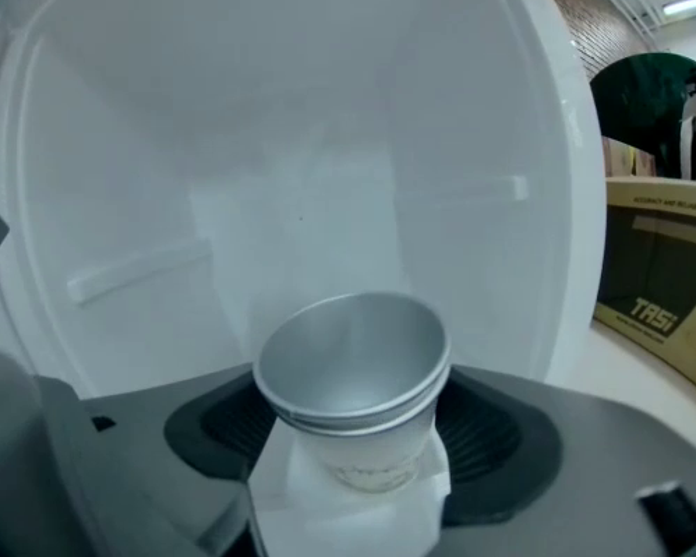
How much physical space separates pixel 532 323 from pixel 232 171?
409 millimetres

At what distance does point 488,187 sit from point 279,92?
9.86 inches

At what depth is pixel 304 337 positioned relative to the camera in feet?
0.299

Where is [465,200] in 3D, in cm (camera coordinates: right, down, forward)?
(12.7, -8.4, 20.0)

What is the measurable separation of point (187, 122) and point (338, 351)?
0.918 feet

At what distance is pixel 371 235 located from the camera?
21.1 centimetres

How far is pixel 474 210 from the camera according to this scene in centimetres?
20.3

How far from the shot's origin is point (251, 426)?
0.066 m

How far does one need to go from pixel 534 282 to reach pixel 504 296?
5.4 cm

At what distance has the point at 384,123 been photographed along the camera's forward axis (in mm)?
181

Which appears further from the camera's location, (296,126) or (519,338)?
(519,338)

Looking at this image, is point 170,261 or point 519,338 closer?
point 170,261

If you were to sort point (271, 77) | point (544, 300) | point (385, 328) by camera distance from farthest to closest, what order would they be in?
point (544, 300), point (271, 77), point (385, 328)

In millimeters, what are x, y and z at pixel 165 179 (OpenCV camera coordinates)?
(-211, -110, 183)

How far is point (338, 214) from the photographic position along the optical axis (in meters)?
0.205

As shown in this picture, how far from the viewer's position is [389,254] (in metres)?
0.216

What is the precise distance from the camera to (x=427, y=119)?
7.08 inches
